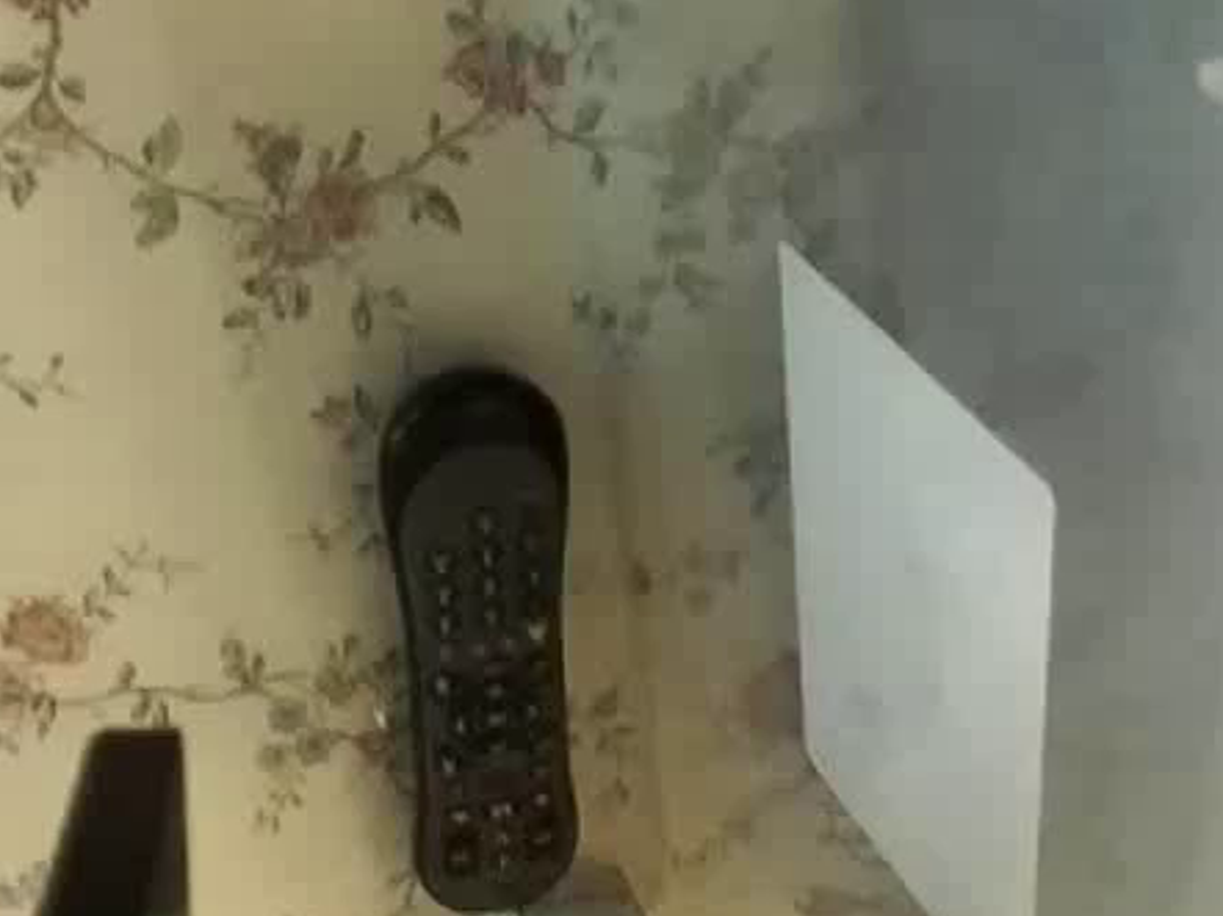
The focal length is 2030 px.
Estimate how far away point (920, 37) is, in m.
0.51
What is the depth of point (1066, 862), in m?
0.44
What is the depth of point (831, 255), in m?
0.54
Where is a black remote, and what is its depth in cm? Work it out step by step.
Position in the image: (469, 455)
Edge pixels: (401, 642), (558, 638)
Size in the image = √((558 − 401)² + (642 − 638)²) = 157 px
Actual size ≈ 4.4 cm
Distance from the camera = focal length × actual size ÷ size in the image = 2030 × 4.4 ÷ 157 = 56.9 cm
